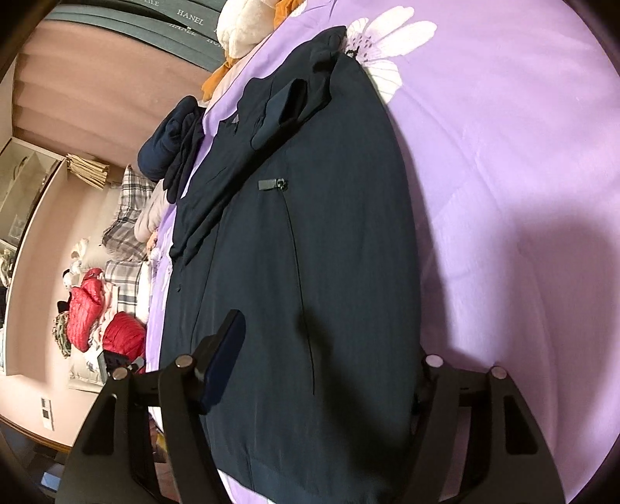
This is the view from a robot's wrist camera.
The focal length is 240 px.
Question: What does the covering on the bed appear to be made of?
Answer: The covering appears to be made of woven fabric.

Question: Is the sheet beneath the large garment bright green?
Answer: No, the sheet is purple.

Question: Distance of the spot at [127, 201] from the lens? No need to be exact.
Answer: Approximately 1.10 m

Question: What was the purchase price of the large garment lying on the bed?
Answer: The purchase price cannot be determined from the photograph.

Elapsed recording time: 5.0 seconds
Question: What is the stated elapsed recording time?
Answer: 5.0 seconds.

